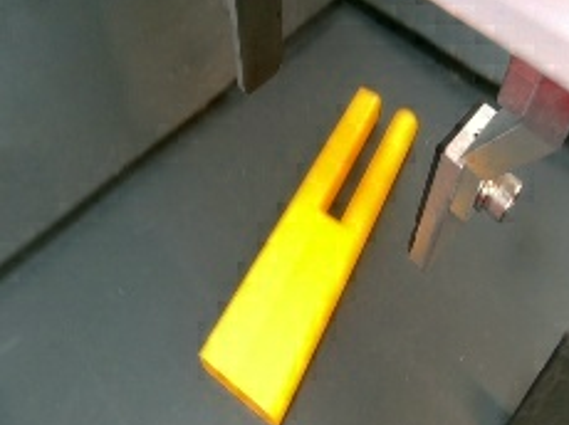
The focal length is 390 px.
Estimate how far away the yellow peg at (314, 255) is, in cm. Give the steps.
Actual span ≈ 3.9 cm
Edge pixels: (271, 235), (350, 272)
Span in pixels = √((350 - 271)² + (272 - 235)²) = 87 px
Depth = focal length · actual span / span in pixels = 390 · 3.9 / 87 = 17.5 cm
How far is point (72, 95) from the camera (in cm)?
20.1
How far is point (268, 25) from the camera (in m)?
0.17
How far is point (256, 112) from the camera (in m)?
0.25
